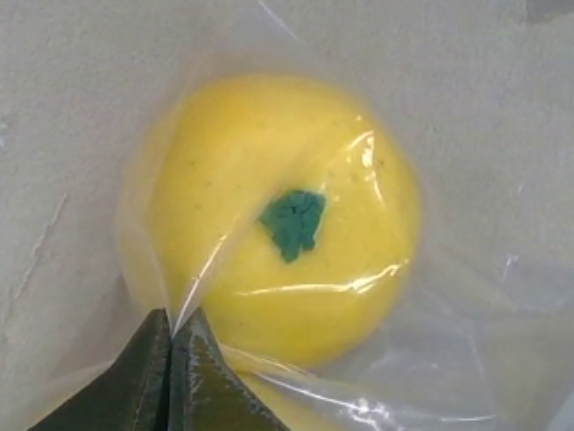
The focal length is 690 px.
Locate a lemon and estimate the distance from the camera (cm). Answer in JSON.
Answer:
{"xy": [274, 221], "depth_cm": 17.5}

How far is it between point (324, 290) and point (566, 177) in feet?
0.476

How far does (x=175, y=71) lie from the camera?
228 mm

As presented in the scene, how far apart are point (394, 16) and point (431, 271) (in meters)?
0.094

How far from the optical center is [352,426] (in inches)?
9.50

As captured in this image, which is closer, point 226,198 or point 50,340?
point 226,198

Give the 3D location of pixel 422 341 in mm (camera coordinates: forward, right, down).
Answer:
(252, 48, 45)

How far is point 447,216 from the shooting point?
0.260 m

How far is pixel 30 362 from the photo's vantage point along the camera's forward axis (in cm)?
20.7

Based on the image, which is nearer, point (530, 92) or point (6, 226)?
point (6, 226)

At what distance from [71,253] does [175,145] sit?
0.197 ft

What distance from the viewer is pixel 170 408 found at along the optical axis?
0.090m

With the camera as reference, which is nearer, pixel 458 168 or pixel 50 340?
pixel 50 340

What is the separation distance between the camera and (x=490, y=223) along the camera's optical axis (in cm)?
26.6

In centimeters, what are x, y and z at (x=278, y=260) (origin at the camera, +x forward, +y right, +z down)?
(17.4, -0.3, 1.1)

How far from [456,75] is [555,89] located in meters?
0.044

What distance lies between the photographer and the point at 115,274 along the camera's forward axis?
0.217 meters

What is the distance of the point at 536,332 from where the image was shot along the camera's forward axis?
0.269 metres
